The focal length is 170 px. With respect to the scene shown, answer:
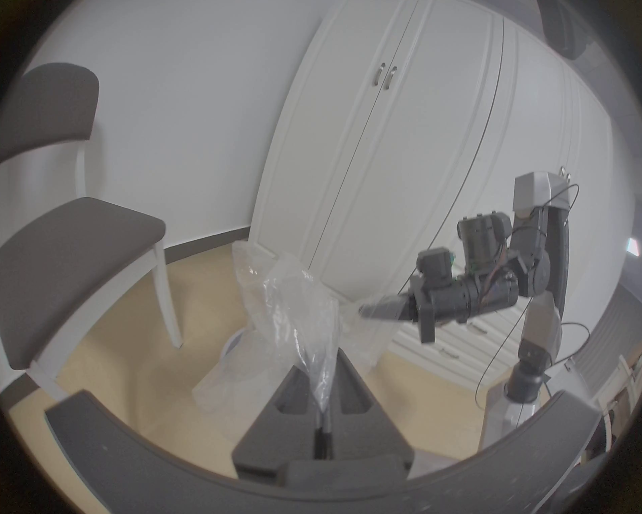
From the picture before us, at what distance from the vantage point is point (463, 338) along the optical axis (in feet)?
1.918

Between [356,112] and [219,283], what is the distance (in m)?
0.940

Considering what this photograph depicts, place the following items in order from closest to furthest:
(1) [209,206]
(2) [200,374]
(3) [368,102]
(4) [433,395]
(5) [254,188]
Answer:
(2) [200,374] < (3) [368,102] < (4) [433,395] < (1) [209,206] < (5) [254,188]

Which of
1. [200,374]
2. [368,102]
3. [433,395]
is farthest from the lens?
[433,395]

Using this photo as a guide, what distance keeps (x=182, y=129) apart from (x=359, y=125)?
69.5 cm

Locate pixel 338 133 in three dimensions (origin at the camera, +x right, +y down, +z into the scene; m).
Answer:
(0.067, -0.476, 0.579)

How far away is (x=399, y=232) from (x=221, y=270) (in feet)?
2.829

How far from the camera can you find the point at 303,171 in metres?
0.685

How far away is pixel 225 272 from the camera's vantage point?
0.837 metres

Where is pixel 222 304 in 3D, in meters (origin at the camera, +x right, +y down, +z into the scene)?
(-0.422, 0.204, 0.668)

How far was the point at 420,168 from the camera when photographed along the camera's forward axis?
0.507 m

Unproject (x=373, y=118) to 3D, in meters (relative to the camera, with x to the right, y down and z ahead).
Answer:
(0.190, -0.501, 0.511)

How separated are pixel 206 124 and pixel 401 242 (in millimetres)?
949

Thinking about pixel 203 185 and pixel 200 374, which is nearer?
pixel 200 374

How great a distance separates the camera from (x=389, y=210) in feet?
1.966

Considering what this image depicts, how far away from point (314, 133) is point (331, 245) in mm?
472

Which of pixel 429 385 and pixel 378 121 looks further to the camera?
pixel 429 385

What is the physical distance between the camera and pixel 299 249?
31.94 inches

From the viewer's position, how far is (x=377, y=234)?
0.645 meters

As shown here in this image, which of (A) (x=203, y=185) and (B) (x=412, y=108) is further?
(A) (x=203, y=185)

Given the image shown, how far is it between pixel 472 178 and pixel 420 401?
2.963ft

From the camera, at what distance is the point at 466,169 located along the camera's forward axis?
436mm

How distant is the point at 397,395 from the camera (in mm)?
561
